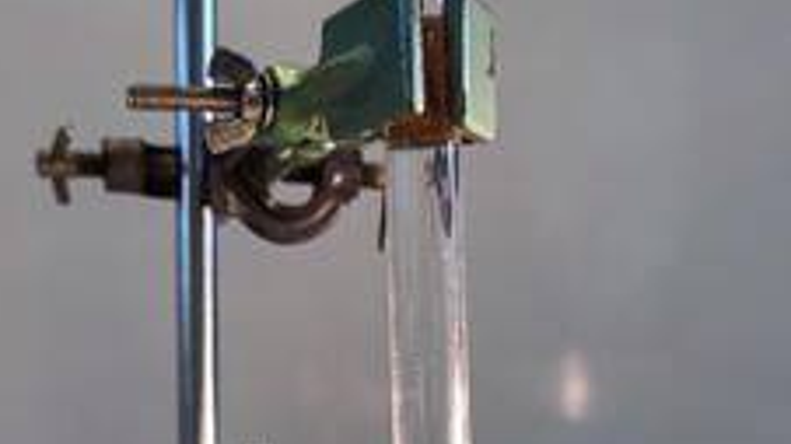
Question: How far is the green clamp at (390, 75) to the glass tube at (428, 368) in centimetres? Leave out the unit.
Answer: 6.1

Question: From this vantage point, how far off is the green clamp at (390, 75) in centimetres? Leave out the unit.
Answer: 42.2

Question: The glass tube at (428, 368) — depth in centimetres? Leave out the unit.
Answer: 46.0

